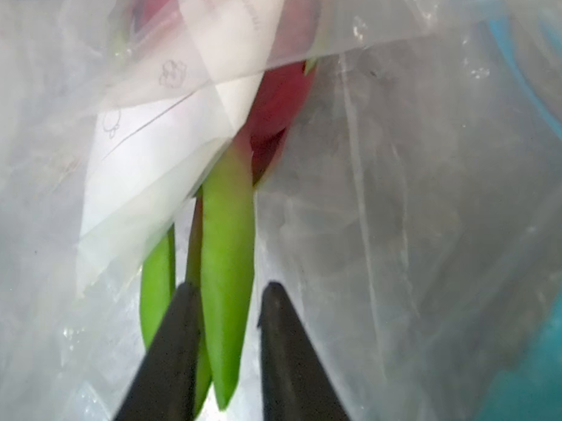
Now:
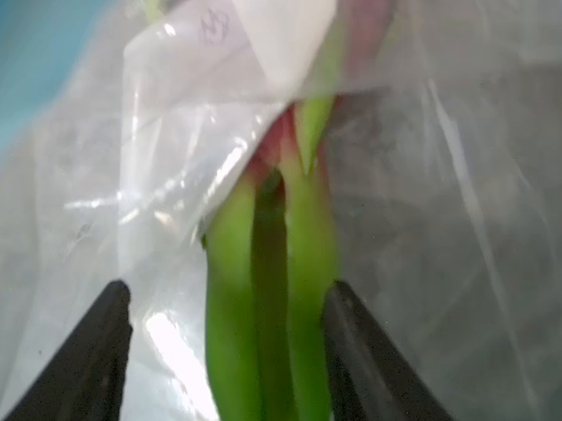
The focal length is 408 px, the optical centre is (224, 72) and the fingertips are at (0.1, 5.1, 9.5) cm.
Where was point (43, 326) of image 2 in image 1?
[38, 233]
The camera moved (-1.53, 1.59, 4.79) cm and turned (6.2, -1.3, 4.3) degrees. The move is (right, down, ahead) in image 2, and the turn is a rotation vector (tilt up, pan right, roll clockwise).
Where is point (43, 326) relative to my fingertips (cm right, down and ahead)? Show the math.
Same point in image 1: (38, 233)
Lens distortion: small, but non-square pixels can throw off triangulation
Depth by eye ≈ 18.5 cm
Right of the camera ≈ -8.2 cm
Down from the camera ≈ 10.7 cm
Offset = (right, down, depth) - fingertips = (-8.2, 10.7, 18.5) - (0.1, 5.1, 9.5) = (-8.3, 5.6, 9.0) cm
Would the fingertips close on that exact spot? no
